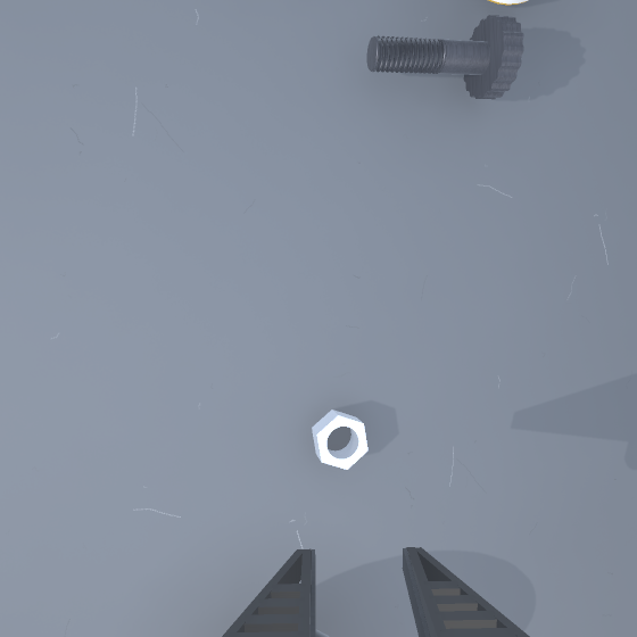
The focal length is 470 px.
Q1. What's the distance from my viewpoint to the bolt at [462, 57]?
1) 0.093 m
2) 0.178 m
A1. 2) 0.178 m

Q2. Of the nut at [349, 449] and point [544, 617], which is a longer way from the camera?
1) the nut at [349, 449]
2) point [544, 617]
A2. 2) point [544, 617]

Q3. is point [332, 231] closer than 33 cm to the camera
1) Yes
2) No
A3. 1) Yes

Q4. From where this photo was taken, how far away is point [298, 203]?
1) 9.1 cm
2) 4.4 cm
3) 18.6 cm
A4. 3) 18.6 cm

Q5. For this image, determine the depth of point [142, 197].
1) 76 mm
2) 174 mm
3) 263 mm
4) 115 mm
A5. 2) 174 mm

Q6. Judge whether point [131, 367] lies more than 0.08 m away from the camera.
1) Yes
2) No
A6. 1) Yes

